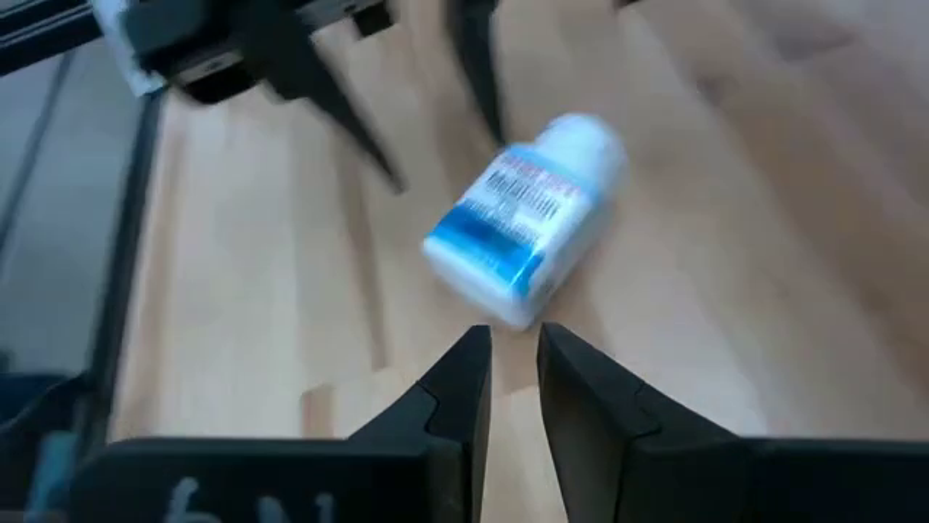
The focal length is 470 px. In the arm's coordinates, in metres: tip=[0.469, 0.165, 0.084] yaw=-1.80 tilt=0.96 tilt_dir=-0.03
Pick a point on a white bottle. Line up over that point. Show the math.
White bottle: pixel (511, 238)
Spot straight below the gripper: (561, 429)
Error right in the picture ≈ -0.007 m
Error up in the picture ≈ 0.058 m
Picture right, in the arm's axes = (cos(yaw), sin(yaw)) = (cos(-1.80), sin(-1.80)) = (-0.227, -0.974)
Picture up, in the arm's axes = (-sin(yaw), cos(yaw)) = (0.974, -0.227)
Move = error right × picture right + error up × picture up = -0.007 × (-0.227, -0.974) + 0.058 × (0.974, -0.227) = (0.058, -0.006) m
Goal = tip + move = (0.469, 0.165) + (0.058, -0.006) = (0.527, 0.159) m
Length of the move = √(0.058² + (-0.006)²) = 0.058 m
Lined up to begin with (within 0.02 m)? 0.058 ≥ 0.02, so no
